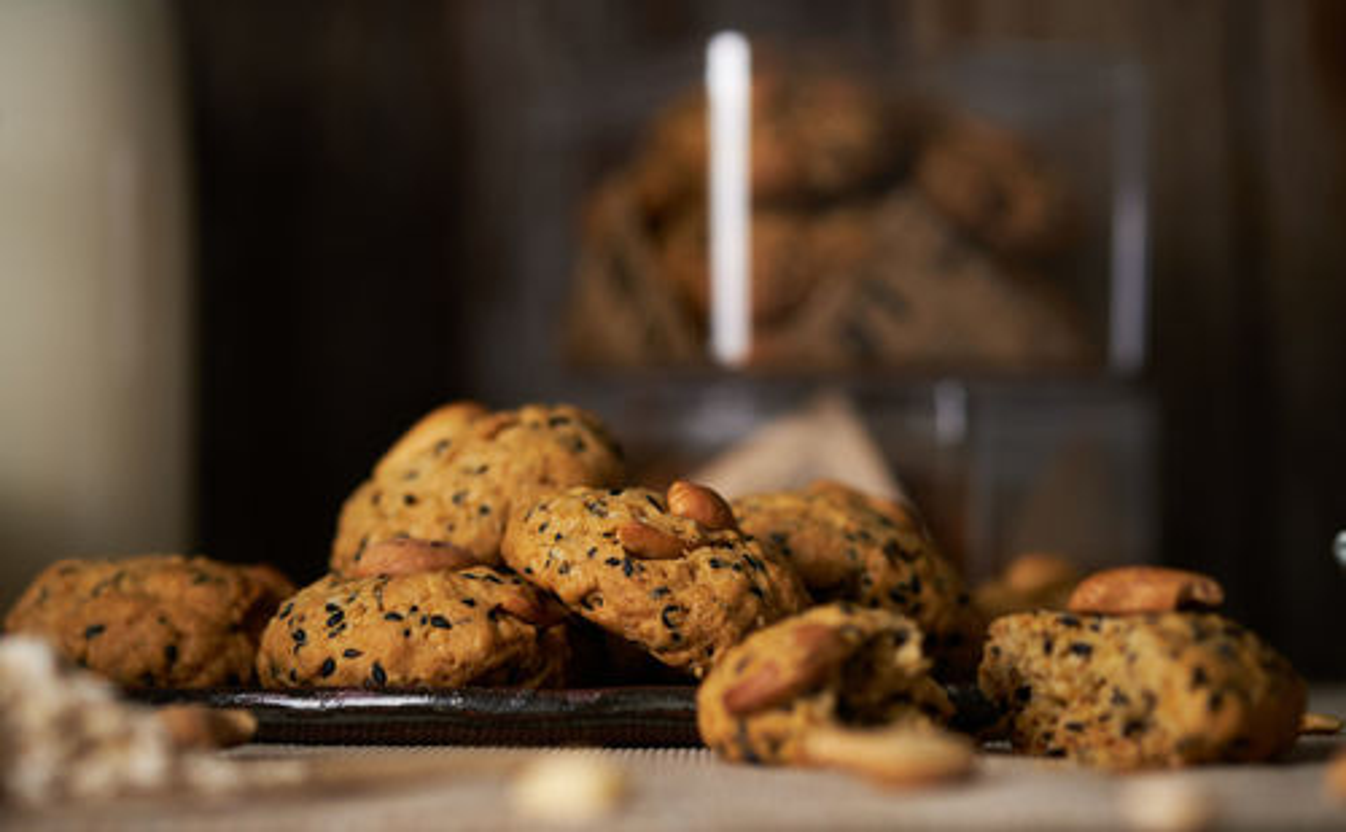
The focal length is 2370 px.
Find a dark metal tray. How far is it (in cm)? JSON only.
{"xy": [461, 714], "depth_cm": 38.2}
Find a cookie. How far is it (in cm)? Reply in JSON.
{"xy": [1140, 687], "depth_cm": 36.6}
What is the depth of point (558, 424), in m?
0.438
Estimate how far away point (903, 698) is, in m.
0.371
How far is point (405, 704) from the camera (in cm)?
38.2
